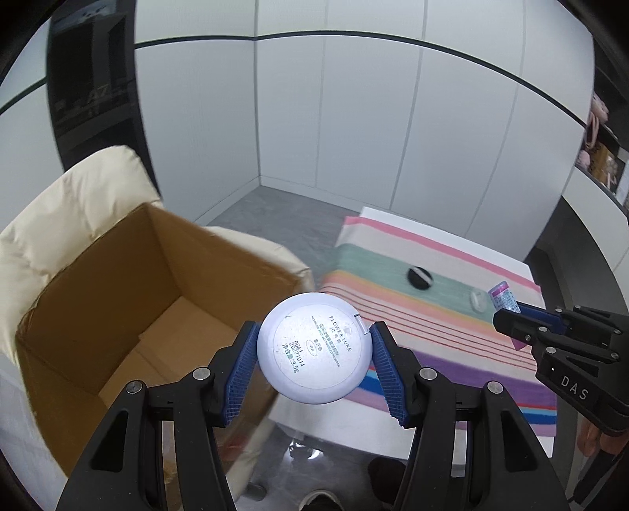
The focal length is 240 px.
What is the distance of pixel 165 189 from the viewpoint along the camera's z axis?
920 millimetres

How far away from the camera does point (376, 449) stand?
0.791ft

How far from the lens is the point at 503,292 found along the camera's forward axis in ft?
0.48

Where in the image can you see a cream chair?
(70, 204)

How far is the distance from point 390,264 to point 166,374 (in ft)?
1.54

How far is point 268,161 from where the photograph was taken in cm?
146.0

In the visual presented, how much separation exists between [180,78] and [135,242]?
3.016 feet

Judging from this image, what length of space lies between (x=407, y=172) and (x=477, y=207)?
0.42 meters

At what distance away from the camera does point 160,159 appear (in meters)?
0.83

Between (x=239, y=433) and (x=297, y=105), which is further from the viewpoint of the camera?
(x=297, y=105)

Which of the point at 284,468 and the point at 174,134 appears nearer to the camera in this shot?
the point at 284,468

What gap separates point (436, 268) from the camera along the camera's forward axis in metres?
0.48

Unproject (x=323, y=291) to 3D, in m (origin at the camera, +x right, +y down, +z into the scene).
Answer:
(0.019, 0.046, 0.425)

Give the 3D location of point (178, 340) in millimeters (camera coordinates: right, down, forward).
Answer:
(-237, 133, 364)

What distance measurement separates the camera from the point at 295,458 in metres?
0.55

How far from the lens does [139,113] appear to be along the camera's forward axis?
61.7 centimetres

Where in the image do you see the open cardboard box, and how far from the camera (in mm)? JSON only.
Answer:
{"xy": [117, 298], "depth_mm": 284}

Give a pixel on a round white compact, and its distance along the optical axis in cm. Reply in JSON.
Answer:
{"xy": [313, 347], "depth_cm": 10.9}

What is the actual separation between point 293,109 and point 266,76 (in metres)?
0.28
